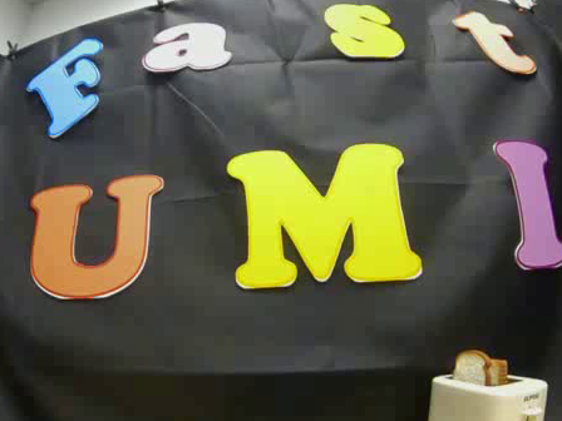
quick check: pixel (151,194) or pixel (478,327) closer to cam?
pixel (478,327)
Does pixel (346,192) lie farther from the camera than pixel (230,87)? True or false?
False
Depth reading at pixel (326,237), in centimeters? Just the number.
75.6
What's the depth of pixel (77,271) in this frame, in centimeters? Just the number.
73.7
